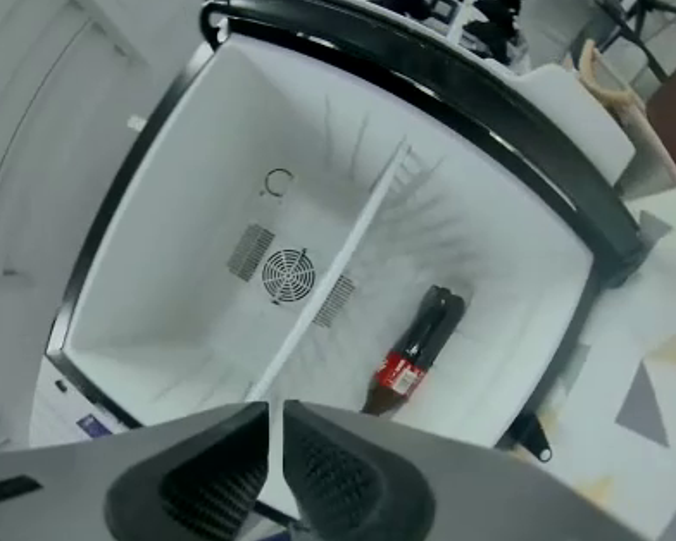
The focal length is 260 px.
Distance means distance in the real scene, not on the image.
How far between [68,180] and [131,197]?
1891 mm

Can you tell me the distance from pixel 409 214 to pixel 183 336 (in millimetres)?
382

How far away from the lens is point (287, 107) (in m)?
0.260

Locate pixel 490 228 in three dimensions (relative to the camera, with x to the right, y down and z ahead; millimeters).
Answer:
(171, -46, 283)

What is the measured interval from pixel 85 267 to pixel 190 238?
0.467 ft

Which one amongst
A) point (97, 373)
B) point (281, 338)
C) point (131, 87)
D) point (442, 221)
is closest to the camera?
point (97, 373)

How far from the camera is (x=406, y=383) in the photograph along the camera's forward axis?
1.165ft

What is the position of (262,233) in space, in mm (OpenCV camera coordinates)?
(-114, -58, 388)

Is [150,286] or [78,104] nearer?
[150,286]

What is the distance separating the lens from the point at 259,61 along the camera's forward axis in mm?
199

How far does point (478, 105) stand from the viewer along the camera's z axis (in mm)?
178

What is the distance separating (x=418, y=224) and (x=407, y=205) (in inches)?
1.65

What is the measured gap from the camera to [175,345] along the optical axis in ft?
1.037

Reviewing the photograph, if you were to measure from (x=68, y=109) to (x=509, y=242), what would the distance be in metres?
2.145

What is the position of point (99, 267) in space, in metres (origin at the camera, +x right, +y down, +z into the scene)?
(-0.215, -0.004, 0.175)

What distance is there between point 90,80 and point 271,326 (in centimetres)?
199.2

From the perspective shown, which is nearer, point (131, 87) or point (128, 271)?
point (128, 271)

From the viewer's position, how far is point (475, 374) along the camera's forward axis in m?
0.291

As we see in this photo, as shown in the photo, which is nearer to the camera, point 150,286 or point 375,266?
point 150,286

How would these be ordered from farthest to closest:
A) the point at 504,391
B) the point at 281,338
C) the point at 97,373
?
1. the point at 281,338
2. the point at 504,391
3. the point at 97,373

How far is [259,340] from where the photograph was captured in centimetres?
38.6

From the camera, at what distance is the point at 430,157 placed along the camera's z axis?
9.29 inches

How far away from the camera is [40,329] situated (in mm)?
1151
